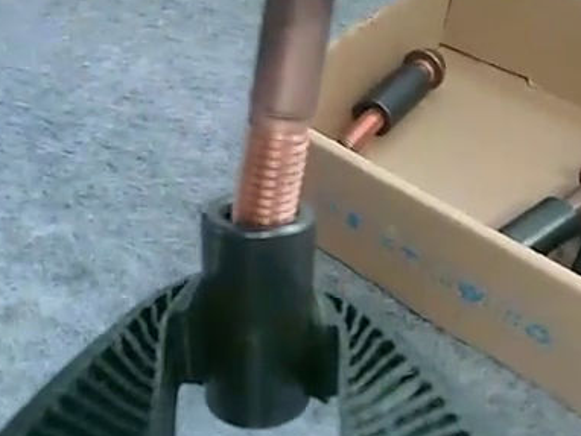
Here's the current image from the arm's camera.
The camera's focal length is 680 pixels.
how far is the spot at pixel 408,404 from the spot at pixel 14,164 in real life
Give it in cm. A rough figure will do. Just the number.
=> 23
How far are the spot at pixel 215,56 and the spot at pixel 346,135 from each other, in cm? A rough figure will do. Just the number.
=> 9
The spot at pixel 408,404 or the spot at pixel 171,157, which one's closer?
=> spot at pixel 408,404
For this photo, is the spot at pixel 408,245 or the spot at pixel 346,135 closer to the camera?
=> spot at pixel 408,245
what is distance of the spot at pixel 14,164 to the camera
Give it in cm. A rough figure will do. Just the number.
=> 28
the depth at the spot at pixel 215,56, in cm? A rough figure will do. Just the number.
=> 34
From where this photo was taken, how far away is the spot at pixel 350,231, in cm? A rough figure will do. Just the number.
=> 24
